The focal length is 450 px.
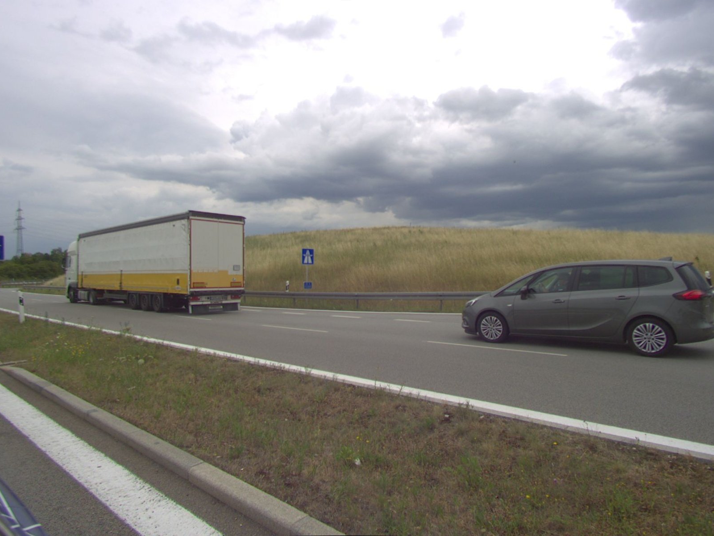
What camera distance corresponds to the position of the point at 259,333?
1170cm

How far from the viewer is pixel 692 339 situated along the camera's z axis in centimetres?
714

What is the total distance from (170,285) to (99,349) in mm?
9678

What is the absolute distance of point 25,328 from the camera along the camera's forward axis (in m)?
13.3

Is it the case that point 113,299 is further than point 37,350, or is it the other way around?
point 113,299

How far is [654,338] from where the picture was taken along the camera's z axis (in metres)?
7.52

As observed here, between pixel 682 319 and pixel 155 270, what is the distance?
60.2 feet

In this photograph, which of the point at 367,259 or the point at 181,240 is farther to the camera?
the point at 367,259

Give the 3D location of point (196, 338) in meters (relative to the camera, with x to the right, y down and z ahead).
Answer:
(-3.82, 1.63, 10.49)

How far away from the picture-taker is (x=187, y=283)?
17144 millimetres

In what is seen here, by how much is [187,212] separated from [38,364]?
1125cm

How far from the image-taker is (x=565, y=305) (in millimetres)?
8300

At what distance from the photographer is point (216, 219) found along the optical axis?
17.1 meters

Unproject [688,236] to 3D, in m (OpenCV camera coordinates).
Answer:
(24.23, -2.27, 33.08)

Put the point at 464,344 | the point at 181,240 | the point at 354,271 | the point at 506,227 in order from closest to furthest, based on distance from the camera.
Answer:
the point at 464,344
the point at 181,240
the point at 354,271
the point at 506,227

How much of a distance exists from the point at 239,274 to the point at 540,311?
12.4 m

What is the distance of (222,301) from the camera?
1745 cm

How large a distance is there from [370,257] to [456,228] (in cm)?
1450

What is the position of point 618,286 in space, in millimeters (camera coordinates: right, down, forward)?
(4565, 312, 7866)

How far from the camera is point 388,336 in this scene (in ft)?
35.3

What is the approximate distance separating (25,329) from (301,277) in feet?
64.7

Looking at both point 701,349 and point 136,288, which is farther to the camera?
point 136,288

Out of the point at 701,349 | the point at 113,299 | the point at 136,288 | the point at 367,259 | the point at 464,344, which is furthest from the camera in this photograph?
the point at 367,259
